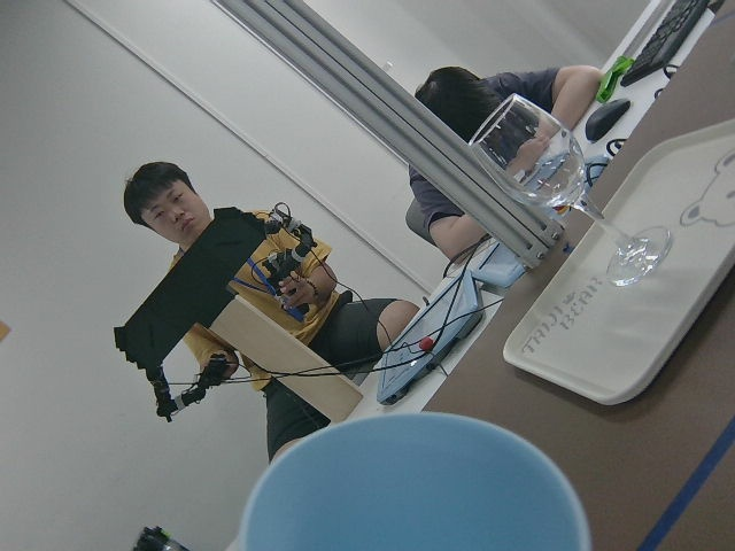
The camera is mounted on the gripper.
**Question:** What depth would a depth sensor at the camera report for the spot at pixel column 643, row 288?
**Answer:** About 1.6 feet.

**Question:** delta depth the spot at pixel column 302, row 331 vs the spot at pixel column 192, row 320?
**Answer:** About 1.4 feet.

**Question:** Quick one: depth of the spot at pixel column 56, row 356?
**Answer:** About 7.5 feet.

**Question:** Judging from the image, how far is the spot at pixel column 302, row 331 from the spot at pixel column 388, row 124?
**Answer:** About 3.6 feet.

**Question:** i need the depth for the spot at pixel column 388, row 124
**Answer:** About 2.1 feet.

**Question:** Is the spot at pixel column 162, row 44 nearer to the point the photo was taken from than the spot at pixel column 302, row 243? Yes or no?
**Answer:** No.

